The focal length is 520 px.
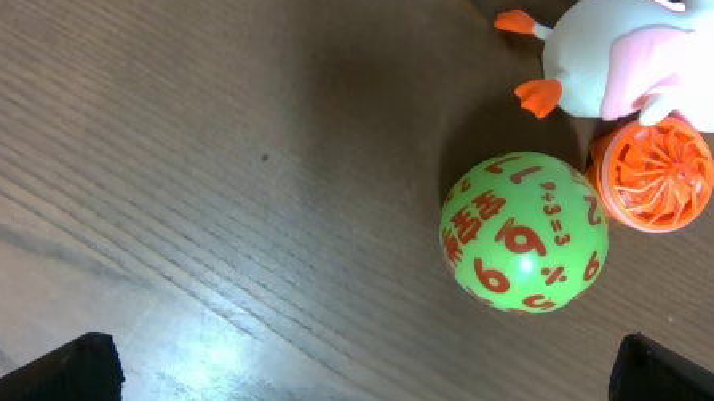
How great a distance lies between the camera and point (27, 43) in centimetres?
23.4

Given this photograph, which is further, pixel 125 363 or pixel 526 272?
pixel 125 363

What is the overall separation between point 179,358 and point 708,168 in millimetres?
257

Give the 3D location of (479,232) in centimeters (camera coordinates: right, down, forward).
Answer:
(4.6, 1.2, 19.5)

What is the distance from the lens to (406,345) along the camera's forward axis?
0.25 m

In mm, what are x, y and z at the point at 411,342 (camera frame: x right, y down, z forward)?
(26, 68, 253)

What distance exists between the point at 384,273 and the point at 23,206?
0.17 metres

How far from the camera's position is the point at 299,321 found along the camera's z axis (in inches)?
9.81

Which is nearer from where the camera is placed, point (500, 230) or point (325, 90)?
point (500, 230)

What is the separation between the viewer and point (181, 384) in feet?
0.81

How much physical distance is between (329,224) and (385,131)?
0.05 metres

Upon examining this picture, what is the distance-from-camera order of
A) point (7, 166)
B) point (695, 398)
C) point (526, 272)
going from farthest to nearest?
point (7, 166), point (526, 272), point (695, 398)

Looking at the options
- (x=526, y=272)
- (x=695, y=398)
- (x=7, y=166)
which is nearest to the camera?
(x=695, y=398)

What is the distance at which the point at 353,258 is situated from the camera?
0.815 feet

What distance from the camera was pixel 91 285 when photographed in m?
0.24

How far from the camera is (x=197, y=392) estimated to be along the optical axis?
0.817 ft

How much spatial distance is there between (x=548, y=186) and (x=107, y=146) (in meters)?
0.19

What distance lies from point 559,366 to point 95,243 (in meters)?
0.23

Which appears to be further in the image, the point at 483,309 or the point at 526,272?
the point at 483,309

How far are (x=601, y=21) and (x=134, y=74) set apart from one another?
0.20 m

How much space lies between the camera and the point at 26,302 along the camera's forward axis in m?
0.24

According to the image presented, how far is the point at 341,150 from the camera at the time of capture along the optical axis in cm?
24.5

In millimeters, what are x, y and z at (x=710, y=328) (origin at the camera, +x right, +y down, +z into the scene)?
(177, 64, 260)
